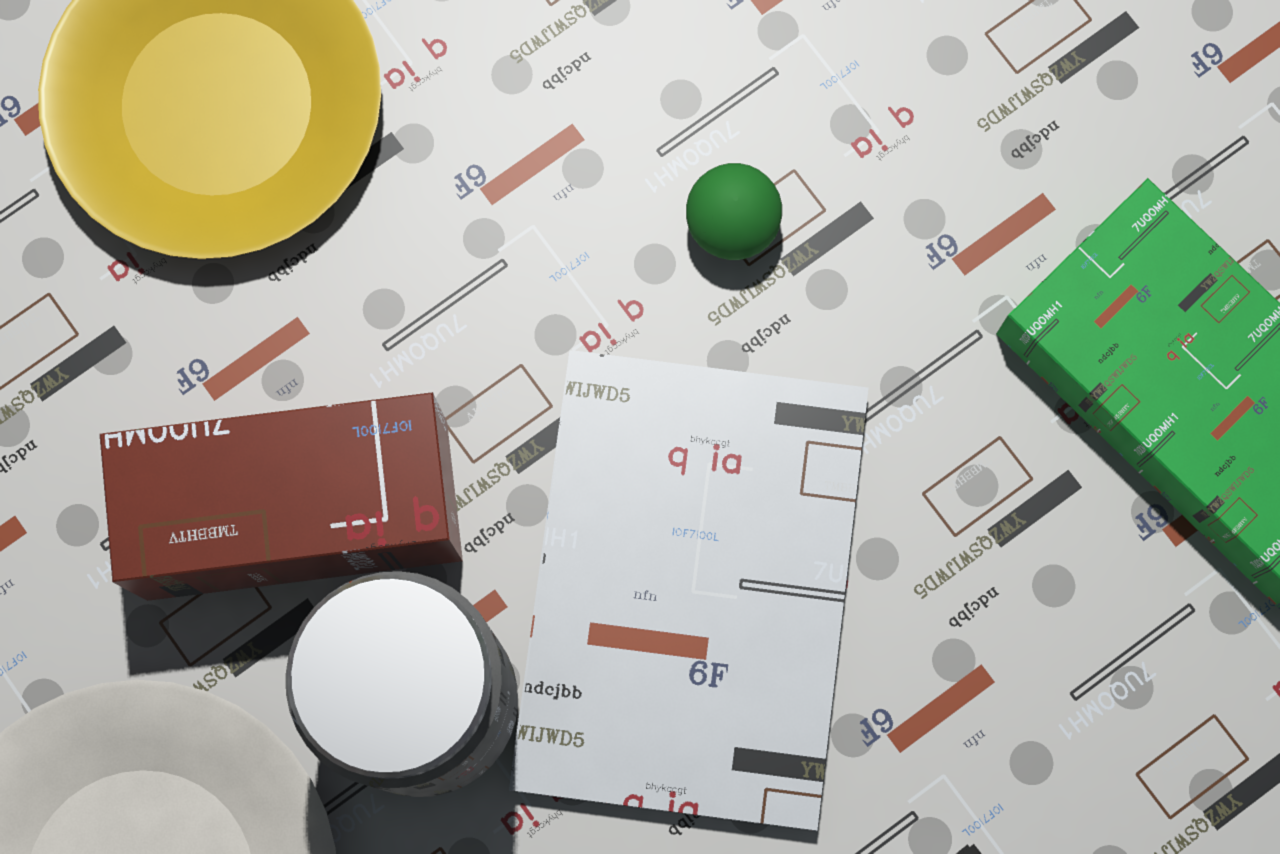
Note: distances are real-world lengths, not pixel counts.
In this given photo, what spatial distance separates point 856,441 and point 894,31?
19.3 centimetres

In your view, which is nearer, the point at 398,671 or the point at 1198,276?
the point at 398,671

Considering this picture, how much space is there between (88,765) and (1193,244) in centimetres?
52.7

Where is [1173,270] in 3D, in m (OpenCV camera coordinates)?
(0.230, -0.068, 1.055)

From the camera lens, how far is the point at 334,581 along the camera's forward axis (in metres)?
1.073

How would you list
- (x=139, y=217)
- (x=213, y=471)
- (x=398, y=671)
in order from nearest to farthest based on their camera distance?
(x=398, y=671) → (x=213, y=471) → (x=139, y=217)

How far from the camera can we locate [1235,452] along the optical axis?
1.041 meters

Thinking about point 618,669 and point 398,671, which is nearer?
point 398,671

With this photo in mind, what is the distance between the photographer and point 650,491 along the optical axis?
1067 millimetres

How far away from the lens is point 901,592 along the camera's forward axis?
1.070m

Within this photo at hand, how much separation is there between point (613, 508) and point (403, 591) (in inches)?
6.26

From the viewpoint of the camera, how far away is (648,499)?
3.499 feet

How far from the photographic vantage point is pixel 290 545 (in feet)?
3.291

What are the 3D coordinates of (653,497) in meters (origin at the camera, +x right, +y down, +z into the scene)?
(0.006, 0.031, 1.067)

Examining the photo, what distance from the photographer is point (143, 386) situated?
1.089 meters

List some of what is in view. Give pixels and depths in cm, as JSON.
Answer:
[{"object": "jar", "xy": [401, 685], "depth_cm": 92.4}, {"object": "plate", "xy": [208, 116], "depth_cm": 110.7}]

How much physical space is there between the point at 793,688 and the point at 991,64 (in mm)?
299

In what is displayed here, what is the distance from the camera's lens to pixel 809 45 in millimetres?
1115
